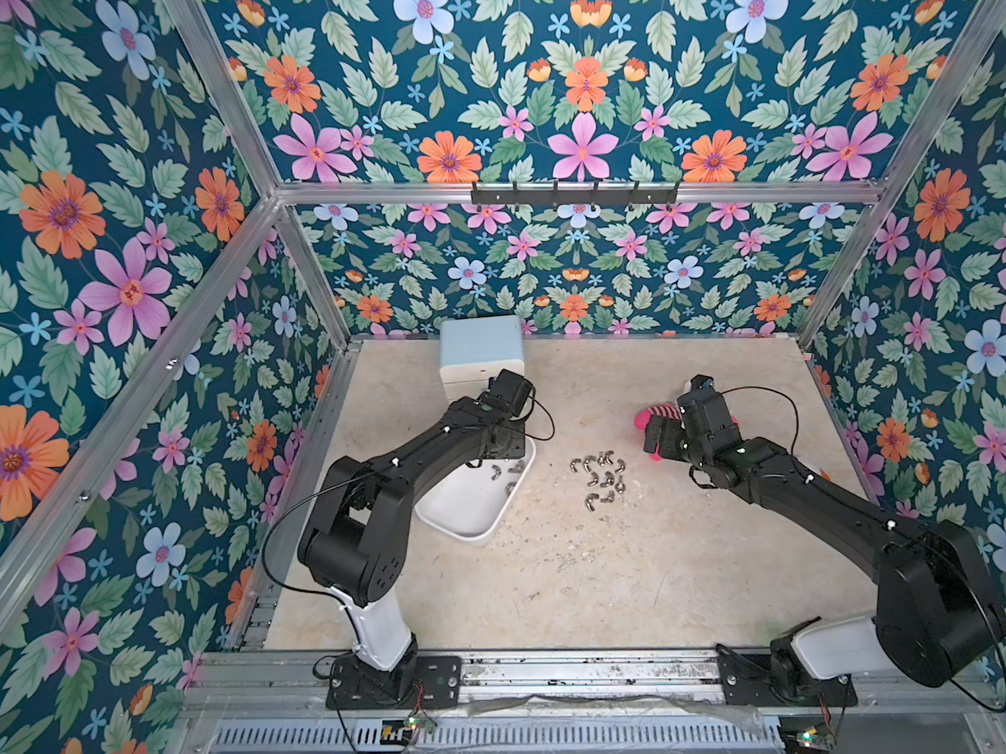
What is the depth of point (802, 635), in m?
0.639
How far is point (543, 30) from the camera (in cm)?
74.8
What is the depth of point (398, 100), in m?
0.834
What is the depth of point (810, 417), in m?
1.110
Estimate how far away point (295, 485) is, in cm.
102.8
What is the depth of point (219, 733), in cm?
71.6
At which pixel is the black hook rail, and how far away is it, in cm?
(637, 194), 93.4 cm
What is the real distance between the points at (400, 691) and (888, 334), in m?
1.069
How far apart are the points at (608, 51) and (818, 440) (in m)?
0.864
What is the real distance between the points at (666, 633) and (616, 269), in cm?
74.7
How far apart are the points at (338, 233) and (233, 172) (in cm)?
21.5
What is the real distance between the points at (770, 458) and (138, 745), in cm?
93.8
